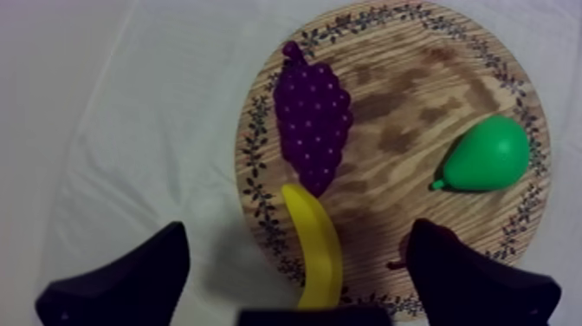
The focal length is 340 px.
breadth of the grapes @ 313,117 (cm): 6.6
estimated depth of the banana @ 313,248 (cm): 28.4
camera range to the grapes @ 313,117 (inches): 11.0
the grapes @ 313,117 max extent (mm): 119
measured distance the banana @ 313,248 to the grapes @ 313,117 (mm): 112
